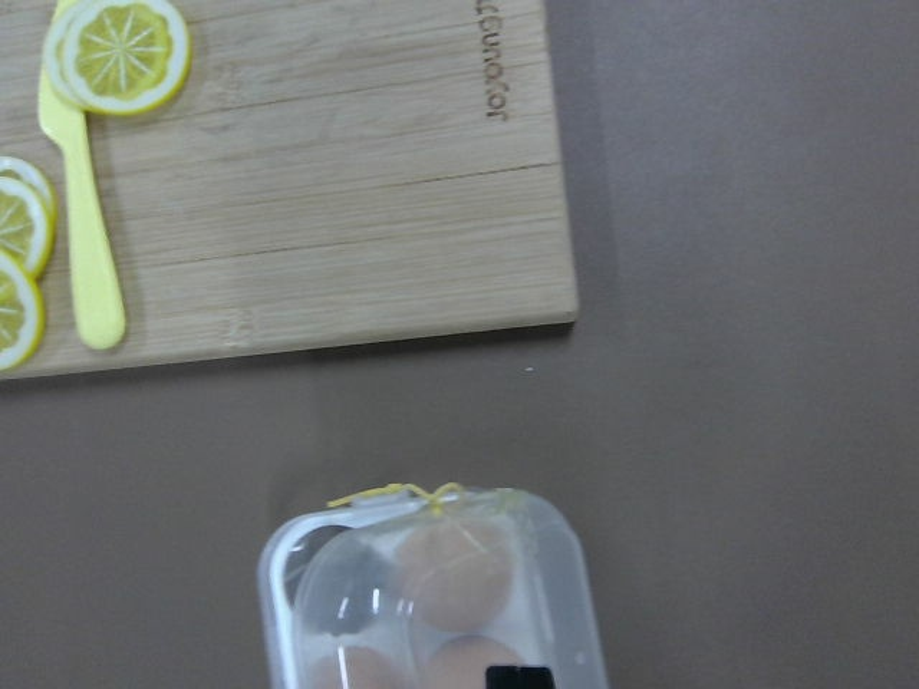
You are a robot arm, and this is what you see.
Edge to edge, the egg @ (448, 594) spans 4.2 centimeters.
Along the camera's viewing axis, the egg @ (448, 594) is 23.9 centimeters out.
